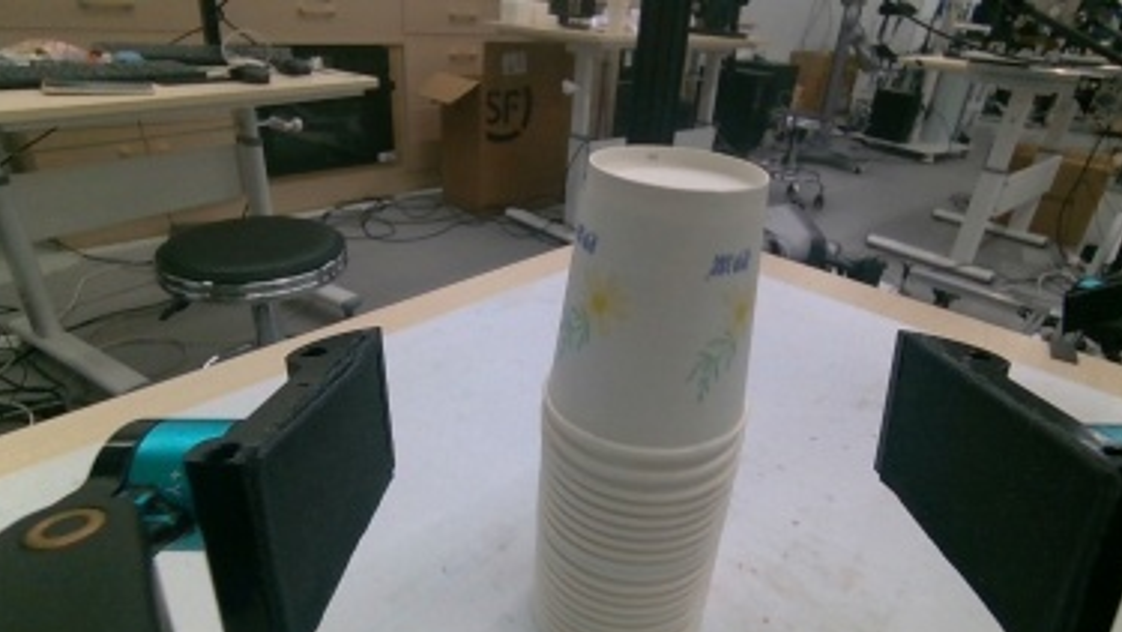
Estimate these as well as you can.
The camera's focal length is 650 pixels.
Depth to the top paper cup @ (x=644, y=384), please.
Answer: about 0.19 m
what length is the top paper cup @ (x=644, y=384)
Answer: about 0.09 m
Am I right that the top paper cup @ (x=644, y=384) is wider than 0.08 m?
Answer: no
